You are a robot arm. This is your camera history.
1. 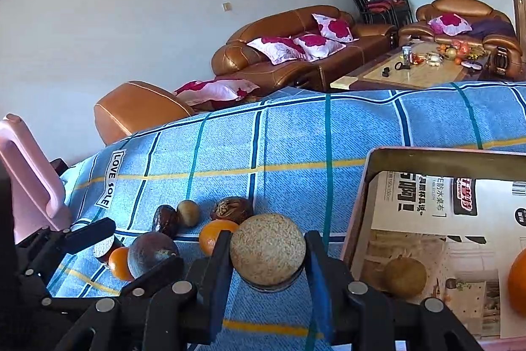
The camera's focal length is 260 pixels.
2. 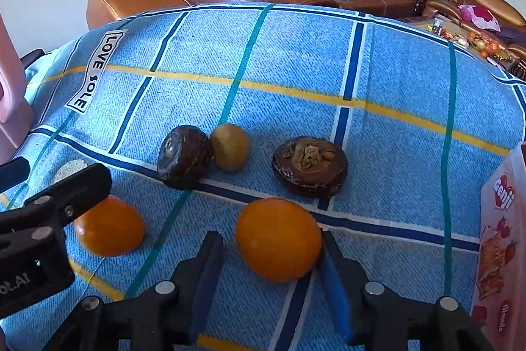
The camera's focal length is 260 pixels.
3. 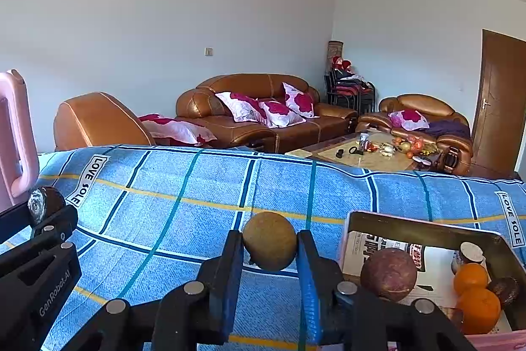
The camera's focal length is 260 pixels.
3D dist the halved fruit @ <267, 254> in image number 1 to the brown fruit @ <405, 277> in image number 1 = 9.1 cm
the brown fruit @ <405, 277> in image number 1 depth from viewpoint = 12.8 cm
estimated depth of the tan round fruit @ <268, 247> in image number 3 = 10.6 cm
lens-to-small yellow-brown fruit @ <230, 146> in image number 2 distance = 14.6 cm
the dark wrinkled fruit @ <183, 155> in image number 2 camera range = 13.4 cm
